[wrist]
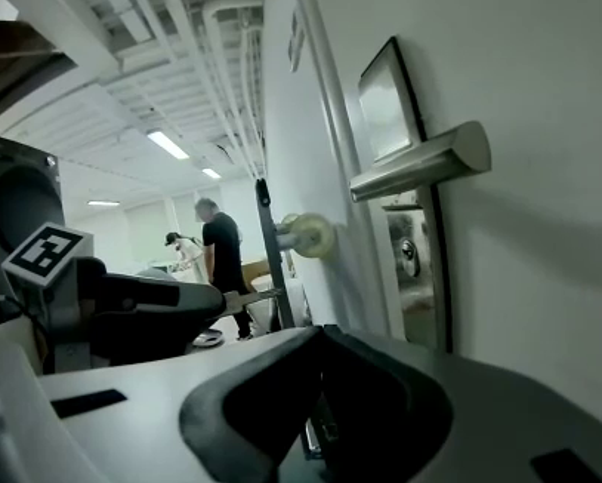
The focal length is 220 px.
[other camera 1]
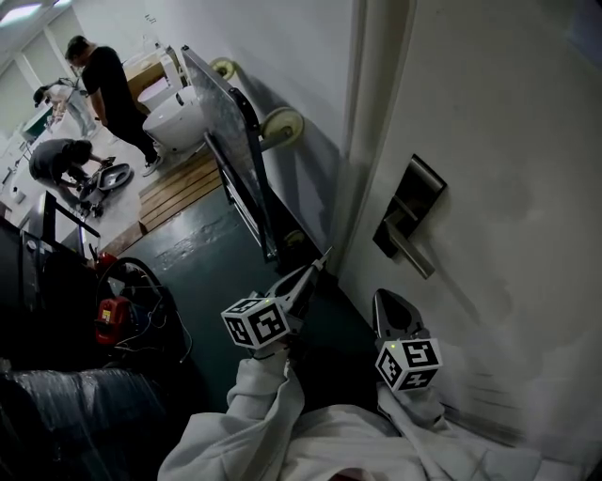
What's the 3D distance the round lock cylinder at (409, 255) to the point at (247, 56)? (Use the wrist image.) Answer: roughly 186.1 centimetres
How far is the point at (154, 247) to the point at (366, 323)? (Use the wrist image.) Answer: roughly 639.6 centimetres
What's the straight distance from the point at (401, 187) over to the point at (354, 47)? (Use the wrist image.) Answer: roughly 21.4 centimetres
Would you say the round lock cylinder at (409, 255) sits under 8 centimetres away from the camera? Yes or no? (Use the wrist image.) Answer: no
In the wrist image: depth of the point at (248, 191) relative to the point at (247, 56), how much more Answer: roughly 403.9 centimetres
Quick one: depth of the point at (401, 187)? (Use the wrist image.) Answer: roughly 11.4 centimetres
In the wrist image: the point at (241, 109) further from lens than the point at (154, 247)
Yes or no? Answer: no
